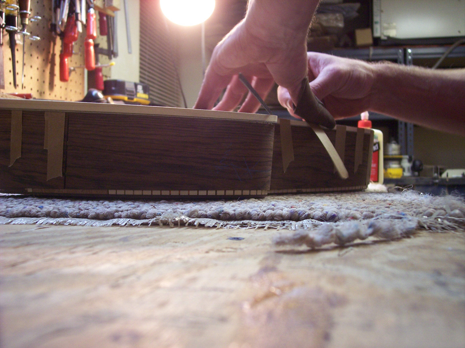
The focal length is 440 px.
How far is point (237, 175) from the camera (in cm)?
63.0
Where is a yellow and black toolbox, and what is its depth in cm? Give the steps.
Position in the image: (127, 91)
Edges: (104, 87), (148, 96)
Apparent size = sqrt((148 - 104)**2 + (96 - 87)**2) = 45 px
True size ~ 13.5 cm
Distance from the camera = focal length * true size / apparent size = 440 * 13.5 / 45 = 132.0 cm
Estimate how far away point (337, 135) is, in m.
0.762
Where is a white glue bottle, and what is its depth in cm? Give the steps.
Position in the image: (376, 150)
Edges: (367, 111), (381, 183)
Apparent size = sqrt((381 - 367)**2 + (183 - 111)**2) = 73 px
True size ~ 18.8 cm
Distance from the camera = focal length * true size / apparent size = 440 * 18.8 / 73 = 113.3 cm
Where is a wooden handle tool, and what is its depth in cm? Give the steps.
Position in the image: (318, 119)
Edges: (302, 80), (346, 177)
Apparent size = sqrt((346 - 302)**2 + (177 - 80)**2) = 107 px
True size ~ 17.0 cm
Distance from the camera = focal length * true size / apparent size = 440 * 17.0 / 107 = 69.9 cm
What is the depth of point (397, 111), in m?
0.912
